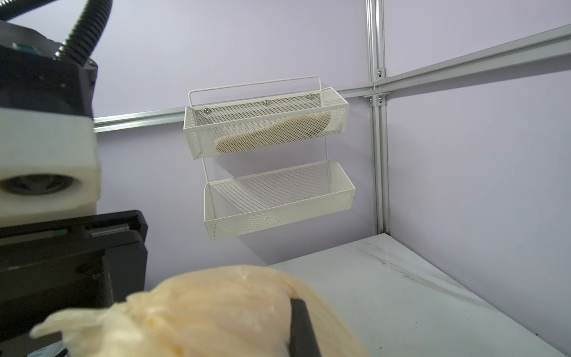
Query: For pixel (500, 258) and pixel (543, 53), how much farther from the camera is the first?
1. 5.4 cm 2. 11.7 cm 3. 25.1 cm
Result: 2.
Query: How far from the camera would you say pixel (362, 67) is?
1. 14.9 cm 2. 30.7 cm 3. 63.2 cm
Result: 3.
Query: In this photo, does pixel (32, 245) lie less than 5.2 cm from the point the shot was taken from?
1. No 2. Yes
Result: 1.
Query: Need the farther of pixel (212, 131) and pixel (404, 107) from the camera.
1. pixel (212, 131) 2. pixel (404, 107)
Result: 2.
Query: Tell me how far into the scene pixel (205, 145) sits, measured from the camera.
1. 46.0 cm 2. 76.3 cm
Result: 1.
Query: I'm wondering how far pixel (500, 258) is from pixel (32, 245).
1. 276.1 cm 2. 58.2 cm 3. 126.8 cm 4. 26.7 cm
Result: 2.
